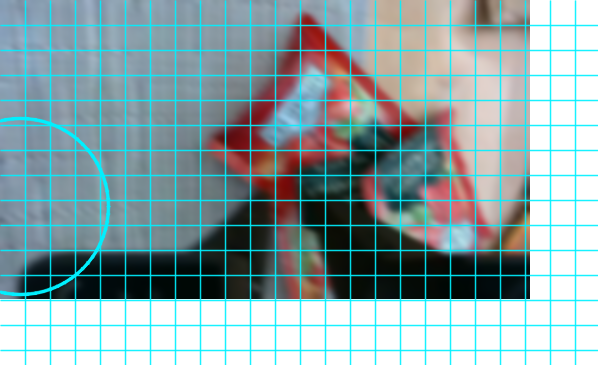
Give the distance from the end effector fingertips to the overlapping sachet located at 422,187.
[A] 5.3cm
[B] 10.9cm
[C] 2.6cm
[A]

